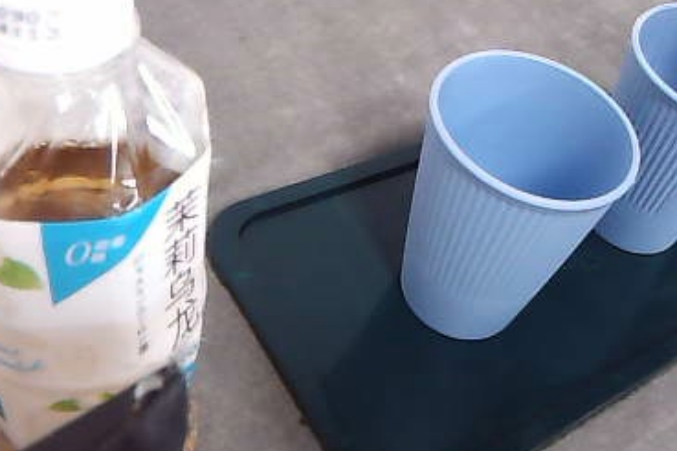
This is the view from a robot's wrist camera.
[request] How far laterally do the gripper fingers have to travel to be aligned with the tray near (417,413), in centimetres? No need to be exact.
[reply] left by 2 centimetres
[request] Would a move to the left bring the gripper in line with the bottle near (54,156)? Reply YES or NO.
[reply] YES
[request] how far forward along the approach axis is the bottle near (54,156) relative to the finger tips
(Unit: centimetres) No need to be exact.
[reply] 5 centimetres
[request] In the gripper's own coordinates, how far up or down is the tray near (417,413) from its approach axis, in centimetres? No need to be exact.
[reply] down by 14 centimetres
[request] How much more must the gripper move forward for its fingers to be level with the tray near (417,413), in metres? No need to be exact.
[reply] 0.18 metres
